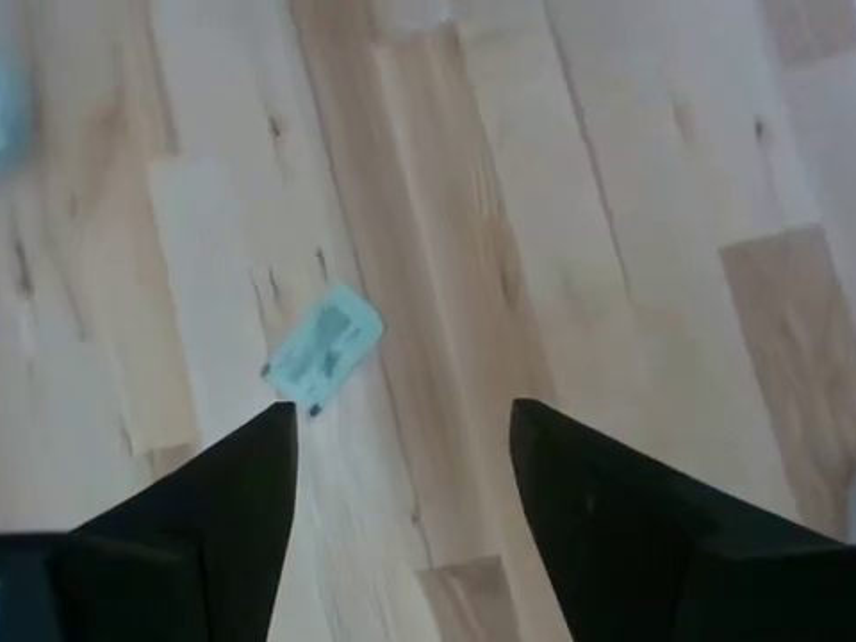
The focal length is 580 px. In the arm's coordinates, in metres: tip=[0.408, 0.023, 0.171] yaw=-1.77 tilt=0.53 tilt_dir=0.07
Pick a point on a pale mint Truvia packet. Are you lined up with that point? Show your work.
Pale mint Truvia packet: pixel (320, 355)
Spot straight below the gripper: (435, 423)
Offset right in the picture ≈ -0.055 m
Offset up in the picture ≈ 0.033 m
Picture right, in the arm's axes = (cos(yaw), sin(yaw)) = (cos(-1.77), sin(-1.77)) = (-0.198, -0.980)
Picture up, in the arm's axes = (-sin(yaw), cos(yaw)) = (0.980, -0.198)
Move = offset right × picture right + offset up × picture up = -0.055 × (-0.198, -0.980) + 0.033 × (0.980, -0.198) = (0.043, 0.047) m
New position = tip + move = (0.408, 0.023) + (0.043, 0.047) = (0.451, 0.070) m
Length of the move = √(0.043² + 0.047²) = 0.064 m
Lined up (within 0.02 m)? 0.064 ≥ 0.02, so no
